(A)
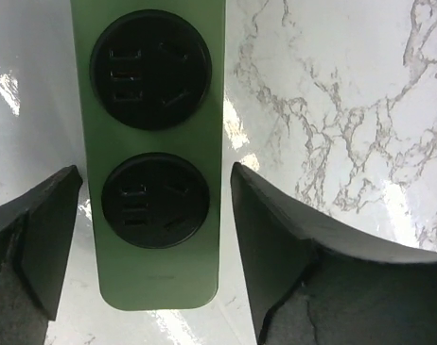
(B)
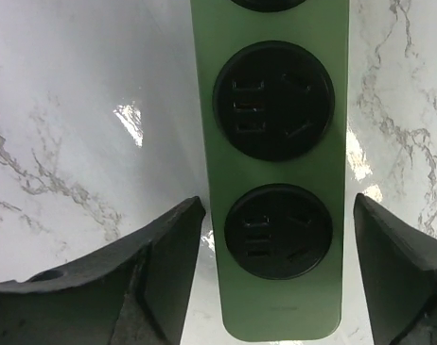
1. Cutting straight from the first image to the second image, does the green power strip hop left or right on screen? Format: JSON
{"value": "right"}
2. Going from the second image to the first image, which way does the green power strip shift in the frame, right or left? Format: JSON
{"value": "left"}
